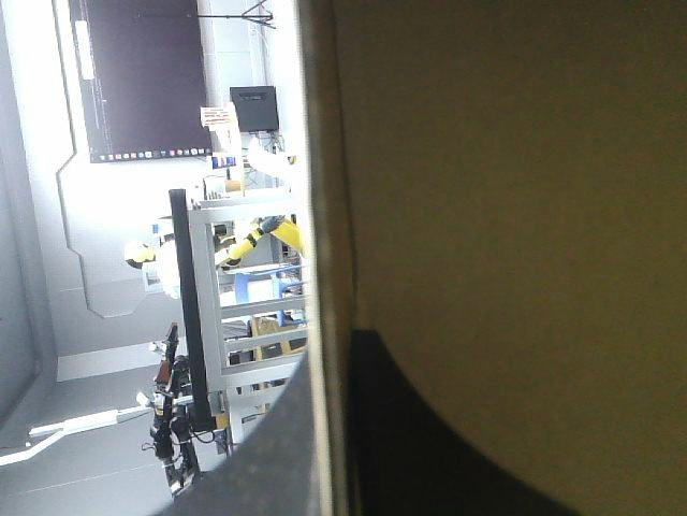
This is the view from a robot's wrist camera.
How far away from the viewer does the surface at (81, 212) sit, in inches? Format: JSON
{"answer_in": 155.6}

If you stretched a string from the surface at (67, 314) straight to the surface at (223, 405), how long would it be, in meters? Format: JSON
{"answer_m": 2.991}

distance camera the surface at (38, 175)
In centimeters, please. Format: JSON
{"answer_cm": 387.5}

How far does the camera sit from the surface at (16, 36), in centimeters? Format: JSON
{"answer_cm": 370.4}

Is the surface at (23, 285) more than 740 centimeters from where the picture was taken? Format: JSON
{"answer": false}

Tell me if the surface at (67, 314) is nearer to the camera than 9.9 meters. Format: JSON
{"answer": true}

